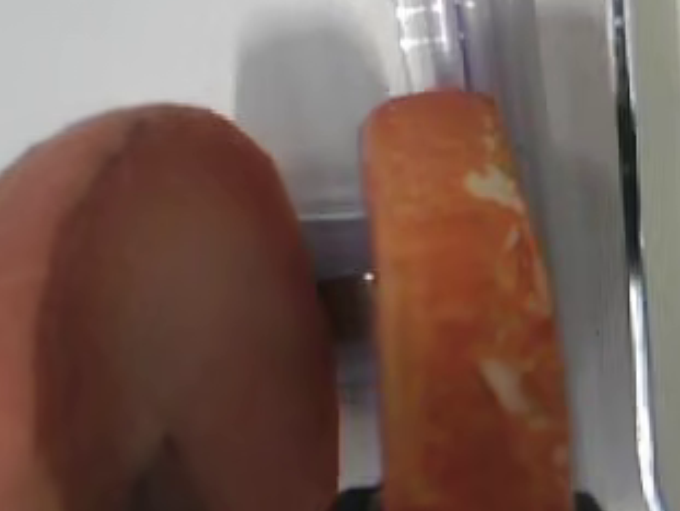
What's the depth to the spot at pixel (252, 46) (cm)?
17.9 cm
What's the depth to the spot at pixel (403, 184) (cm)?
10.7 cm
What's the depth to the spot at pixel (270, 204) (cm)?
16.3 cm
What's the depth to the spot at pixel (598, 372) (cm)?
18.6 cm
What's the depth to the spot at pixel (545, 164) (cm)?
17.4 cm
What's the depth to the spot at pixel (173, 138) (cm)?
13.5 cm
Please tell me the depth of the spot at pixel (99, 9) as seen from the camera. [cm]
18.2 cm
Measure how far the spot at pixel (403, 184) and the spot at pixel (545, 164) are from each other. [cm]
7.3 cm
